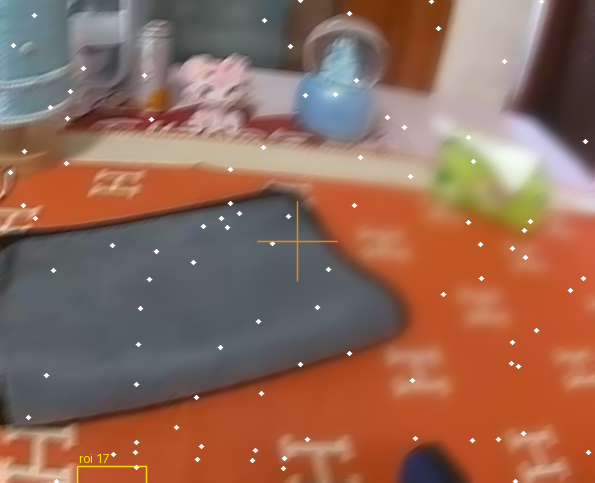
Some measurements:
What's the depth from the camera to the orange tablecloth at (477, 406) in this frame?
36.9 centimetres
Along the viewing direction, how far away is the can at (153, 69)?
60.3 centimetres
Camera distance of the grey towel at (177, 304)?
36.9 centimetres
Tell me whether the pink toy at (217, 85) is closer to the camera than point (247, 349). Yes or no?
no
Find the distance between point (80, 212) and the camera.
45.1 centimetres
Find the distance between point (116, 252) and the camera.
40.2 centimetres
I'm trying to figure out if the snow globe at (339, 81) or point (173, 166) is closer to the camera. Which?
point (173, 166)
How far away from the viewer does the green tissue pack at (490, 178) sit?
55.0 centimetres
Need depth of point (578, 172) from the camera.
78.6 centimetres
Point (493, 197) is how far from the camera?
56.2 centimetres
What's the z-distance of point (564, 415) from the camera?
37.8 centimetres
